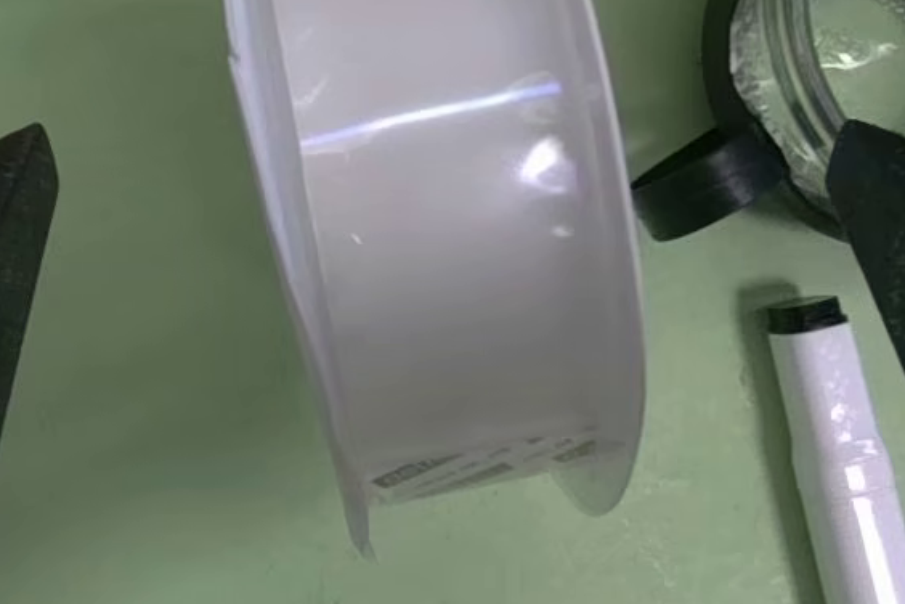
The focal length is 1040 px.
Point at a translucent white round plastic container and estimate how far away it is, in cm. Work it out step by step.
Position in the image: (422, 85)
Edge pixels: (262, 188), (614, 118)
Apparent span = √((614 − 262)² + (188 − 118)²) = 359 px
Actual span ≈ 3.7 cm
Distance from the camera = focal length × actual span / apparent span = 1040 × 3.7 / 359 = 10.7 cm
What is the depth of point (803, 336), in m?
0.198
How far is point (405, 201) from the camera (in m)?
0.106
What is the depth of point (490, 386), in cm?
11.6
